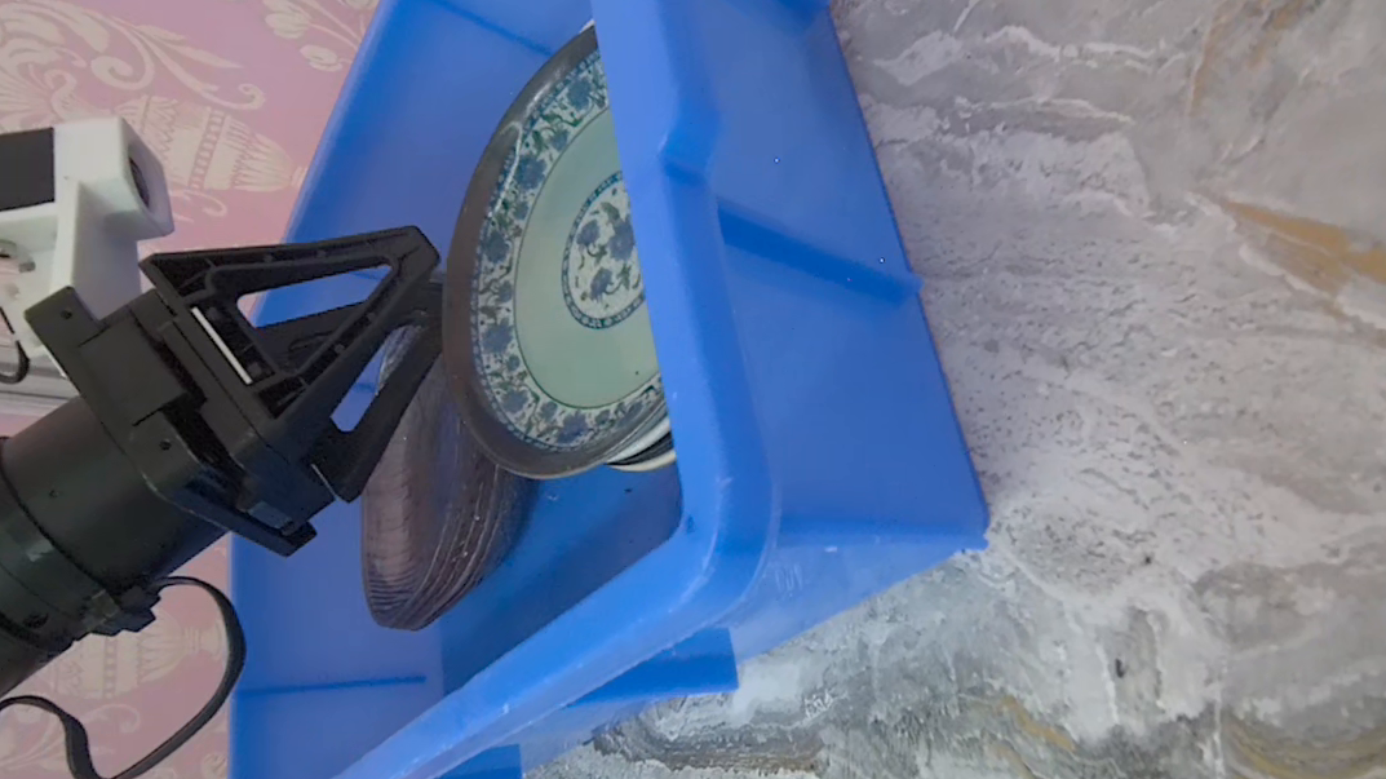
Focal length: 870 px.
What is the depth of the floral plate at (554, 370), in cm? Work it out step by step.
Physical span ~ 13.4 cm
Edge pixels: (506, 113), (570, 473)
Span in the image = sqrt((570 - 506)**2 + (473 - 113)**2) = 366 px
Distance from the camera = focal length * physical span / span in the image = 870 * 13.4 / 366 = 31.9 cm
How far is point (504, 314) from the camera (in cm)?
33.1
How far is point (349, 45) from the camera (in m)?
0.501
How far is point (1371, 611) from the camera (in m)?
0.157
